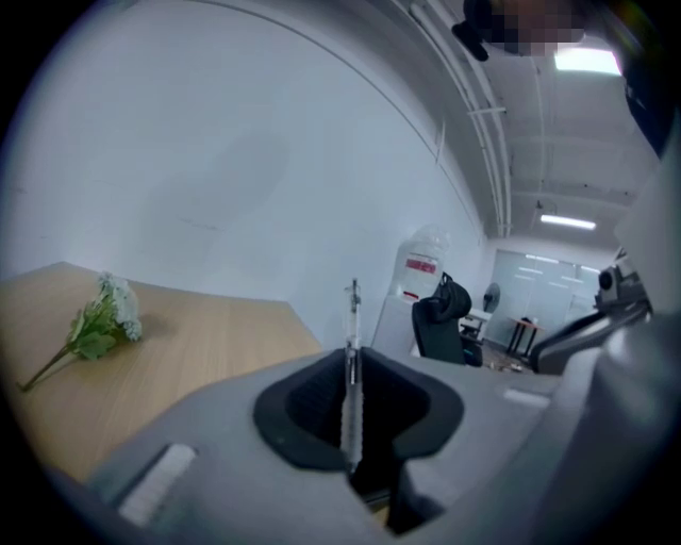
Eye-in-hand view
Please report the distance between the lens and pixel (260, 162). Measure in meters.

0.496 m

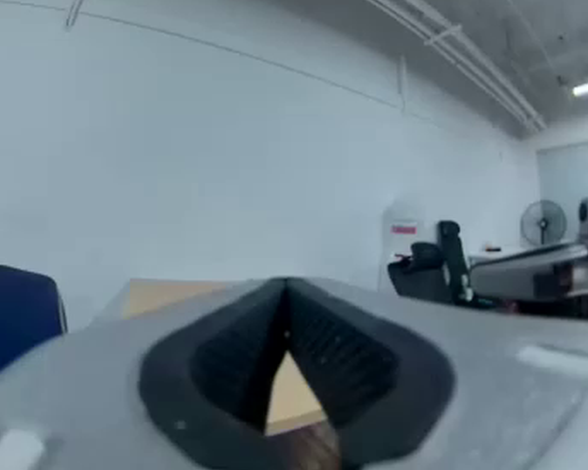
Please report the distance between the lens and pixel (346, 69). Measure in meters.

1.743 m

